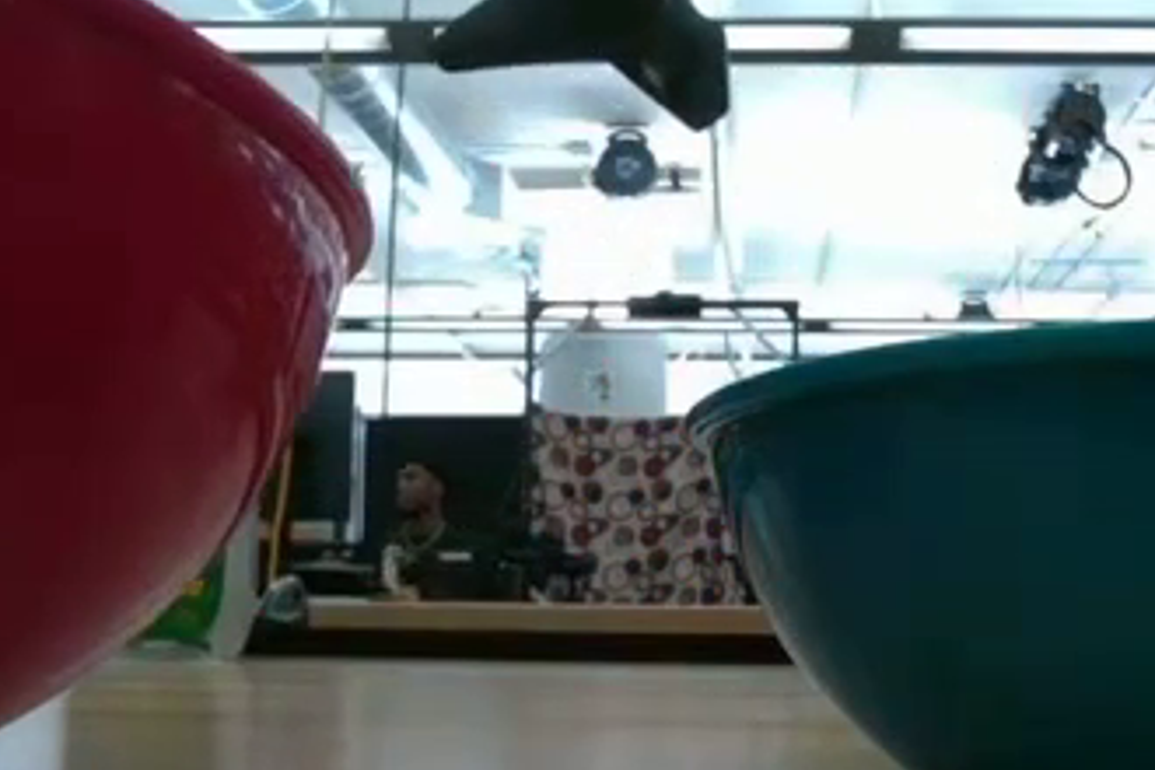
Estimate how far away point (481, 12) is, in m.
0.354
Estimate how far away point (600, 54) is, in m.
0.365
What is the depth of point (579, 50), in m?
0.360
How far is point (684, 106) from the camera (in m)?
0.409
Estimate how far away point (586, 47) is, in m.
0.360
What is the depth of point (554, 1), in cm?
36.0
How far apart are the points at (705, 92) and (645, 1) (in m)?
0.045
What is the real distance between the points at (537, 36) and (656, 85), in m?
0.082
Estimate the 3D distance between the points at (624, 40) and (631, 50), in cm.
0.6
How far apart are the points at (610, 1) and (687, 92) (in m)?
0.047
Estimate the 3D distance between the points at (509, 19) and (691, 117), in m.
0.079
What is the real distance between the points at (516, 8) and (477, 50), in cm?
2.2
